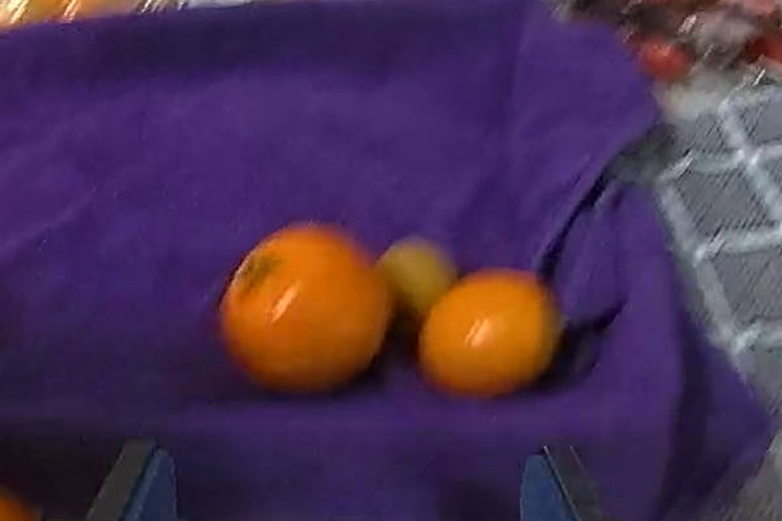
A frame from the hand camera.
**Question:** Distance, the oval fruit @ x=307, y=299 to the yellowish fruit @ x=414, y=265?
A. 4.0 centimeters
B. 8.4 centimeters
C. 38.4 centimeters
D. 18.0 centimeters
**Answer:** A. 4.0 centimeters

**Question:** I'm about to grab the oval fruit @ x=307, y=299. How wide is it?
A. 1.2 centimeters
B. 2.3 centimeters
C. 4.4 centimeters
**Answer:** C. 4.4 centimeters

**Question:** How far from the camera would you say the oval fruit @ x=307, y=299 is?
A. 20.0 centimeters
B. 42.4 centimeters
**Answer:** A. 20.0 centimeters

